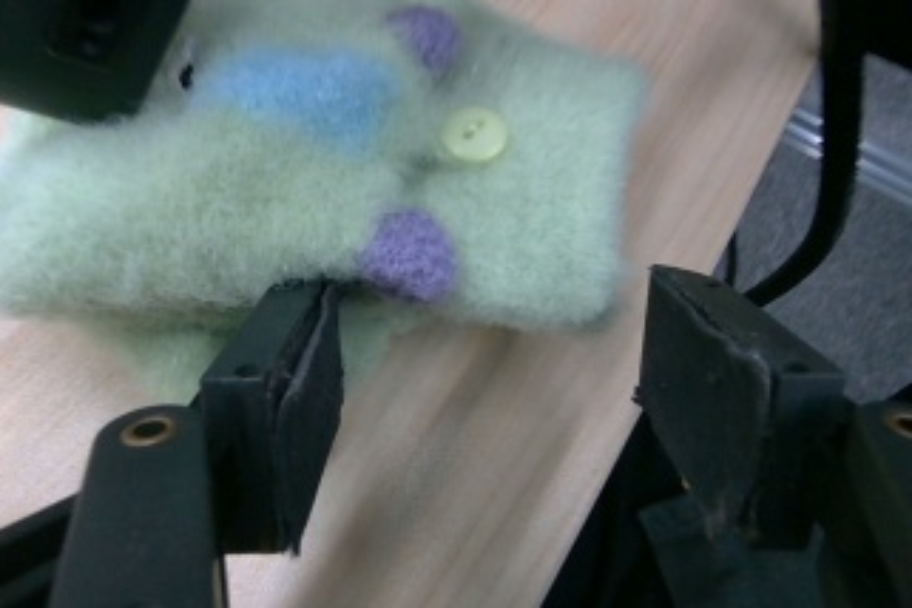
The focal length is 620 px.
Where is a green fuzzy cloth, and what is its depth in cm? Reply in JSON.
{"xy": [126, 225], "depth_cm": 9.0}
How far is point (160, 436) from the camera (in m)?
0.062
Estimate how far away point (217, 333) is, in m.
0.098
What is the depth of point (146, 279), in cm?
9.2
